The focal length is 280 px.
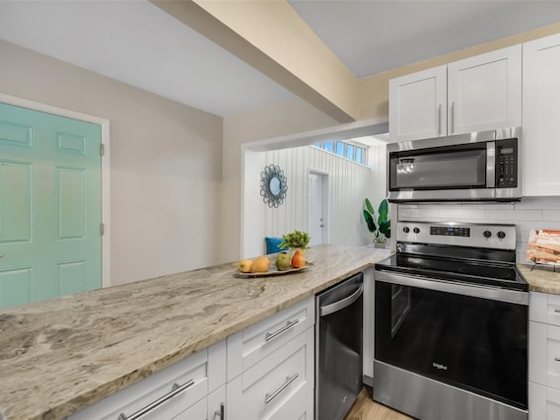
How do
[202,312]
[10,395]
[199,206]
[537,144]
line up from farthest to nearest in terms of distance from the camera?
[199,206]
[537,144]
[202,312]
[10,395]

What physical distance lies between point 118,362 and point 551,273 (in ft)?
7.17

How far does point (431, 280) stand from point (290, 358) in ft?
3.22

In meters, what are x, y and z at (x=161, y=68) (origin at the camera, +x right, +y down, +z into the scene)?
(-1.04, -1.24, 2.51)

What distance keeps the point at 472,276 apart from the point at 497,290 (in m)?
0.12

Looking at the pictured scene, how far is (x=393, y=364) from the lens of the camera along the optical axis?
1.81 meters

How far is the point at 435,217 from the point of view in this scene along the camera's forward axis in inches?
87.2

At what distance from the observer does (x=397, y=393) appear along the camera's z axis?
1.80m

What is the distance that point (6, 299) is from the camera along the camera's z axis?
2123 millimetres

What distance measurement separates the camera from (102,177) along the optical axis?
263 cm

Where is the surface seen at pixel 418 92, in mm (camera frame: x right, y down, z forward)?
(994, -845, 2022)

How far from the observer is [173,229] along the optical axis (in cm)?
325

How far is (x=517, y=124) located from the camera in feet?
5.58

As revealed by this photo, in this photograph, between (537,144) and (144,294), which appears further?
(537,144)

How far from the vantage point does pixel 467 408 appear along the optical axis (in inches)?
61.5

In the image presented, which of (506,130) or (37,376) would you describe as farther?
(506,130)

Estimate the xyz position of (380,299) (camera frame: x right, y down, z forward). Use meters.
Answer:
(0.65, 0.58, 1.82)

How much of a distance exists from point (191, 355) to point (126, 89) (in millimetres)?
2856

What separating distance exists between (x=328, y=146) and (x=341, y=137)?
2848mm

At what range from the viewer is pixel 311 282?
1404 millimetres

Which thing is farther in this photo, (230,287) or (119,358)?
(230,287)

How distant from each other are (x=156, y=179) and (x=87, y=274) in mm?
1102

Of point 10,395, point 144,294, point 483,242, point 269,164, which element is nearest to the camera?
point 10,395
